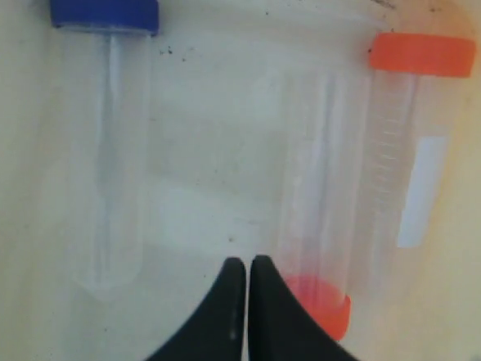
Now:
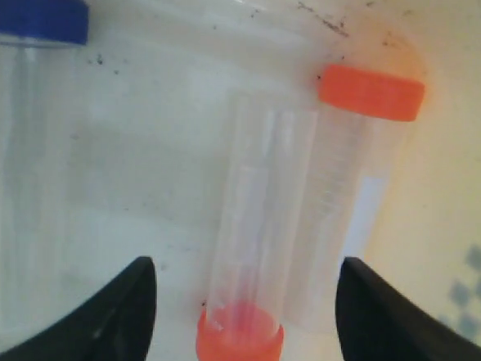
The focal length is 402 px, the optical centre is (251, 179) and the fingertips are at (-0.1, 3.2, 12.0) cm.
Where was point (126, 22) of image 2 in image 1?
[191, 15]
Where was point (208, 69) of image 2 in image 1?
[263, 53]
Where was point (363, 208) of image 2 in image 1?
[423, 168]
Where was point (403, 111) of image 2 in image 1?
[457, 68]
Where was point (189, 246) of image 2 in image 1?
[253, 218]
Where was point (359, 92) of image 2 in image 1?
[410, 53]
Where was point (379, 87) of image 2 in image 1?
[429, 47]
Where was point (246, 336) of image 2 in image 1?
[313, 306]
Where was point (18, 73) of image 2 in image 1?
[105, 58]
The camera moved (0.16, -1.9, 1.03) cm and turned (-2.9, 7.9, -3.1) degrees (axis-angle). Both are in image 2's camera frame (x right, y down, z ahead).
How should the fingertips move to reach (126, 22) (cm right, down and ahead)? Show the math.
Same point in image 1: (191, 15)
Lens distortion: small
Corrected for the turn = (191, 15) rotated by (2.9, -7.9, 3.1) degrees = (141, -19)
Disparity in y = -19 - 22 = -41 px
Pixels from centre = -19 - 179 = -198 px
Depth = (focal length * move down - pixels from centre * move ahead) / disparity = (402 * (-1.9) - (-198) * 1.03) / (-41) = (-763.8 - (-203.94)) / (-41) = -559.86 / (-41) = 13.7 cm
Right of the camera = (x - centre x) * depth / focal length = (126 - 251) * 13.7 / 402 = -4.3 cm
Down from the camera = (y - centre y) * depth / focal length = (22 - 179) * 13.7 / 402 = -5.4 cm
Offset = (right, down, depth) - fingertips = (-4.3, -5.4, 13.7) - (-0.1, 3.2, 12.0) = (-4.2, -8.6, 1.7) cm
If I closed now, would that point be between the fingertips? no
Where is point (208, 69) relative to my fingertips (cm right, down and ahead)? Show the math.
Same point in image 1: (263, 53)
Lens distortion: small
Corrected for the turn = (263, 53) rotated by (2.9, -7.9, 3.1) degrees = (215, 29)
Disparity in y = 29 - 69 = -40 px
Pixels from centre = 29 - 179 = -150 px
Depth = (focal length * move down - pixels from centre * move ahead) / disparity = (402 * (-1.9) - (-150) * 1.03) / (-40) = (-763.8 - (-154.5)) / (-40) = -609.3 / (-40) = 15.2 cm
Right of the camera = (x - centre x) * depth / focal length = (208 - 251) * 15.2 / 402 = -1.6 cm
Down from the camera = (y - centre y) * depth / focal length = (69 - 179) * 15.2 / 402 = -4.2 cm
Offset = (right, down, depth) - fingertips = (-1.6, -4.2, 15.2) - (-0.1, 3.2, 12.0) = (-1.5, -7.4, 3.2) cm
If I closed now, would that point be between the fingertips? no
